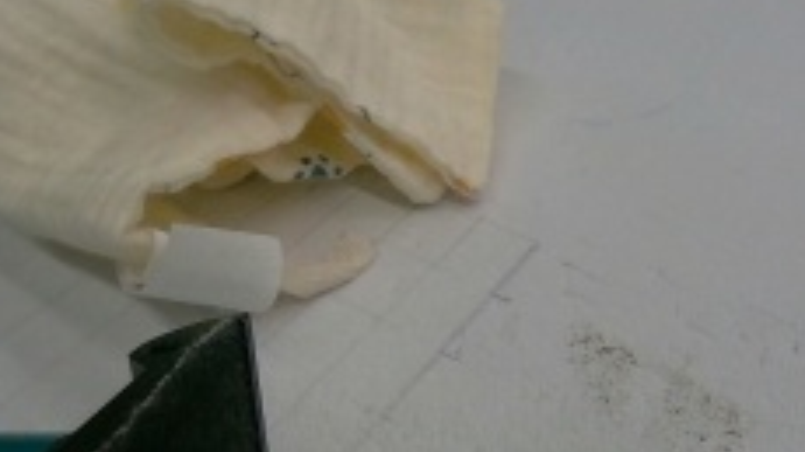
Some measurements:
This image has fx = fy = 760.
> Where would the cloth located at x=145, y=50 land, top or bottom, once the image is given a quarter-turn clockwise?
top
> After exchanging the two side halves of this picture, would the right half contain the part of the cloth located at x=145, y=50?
yes
